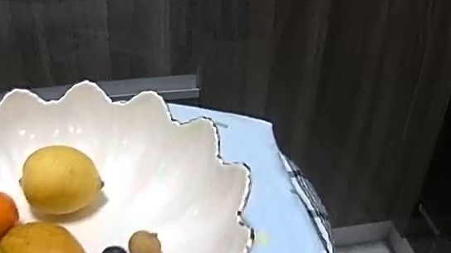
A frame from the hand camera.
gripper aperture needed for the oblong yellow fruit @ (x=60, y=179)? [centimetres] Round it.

roughly 6 centimetres

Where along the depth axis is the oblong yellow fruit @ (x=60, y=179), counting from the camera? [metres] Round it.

The camera is 0.38 metres from the oblong yellow fruit @ (x=60, y=179).

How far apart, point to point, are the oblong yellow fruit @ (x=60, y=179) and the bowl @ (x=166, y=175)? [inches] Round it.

Approximately 3 inches.

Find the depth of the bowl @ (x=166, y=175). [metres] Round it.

Approximately 0.41 metres.

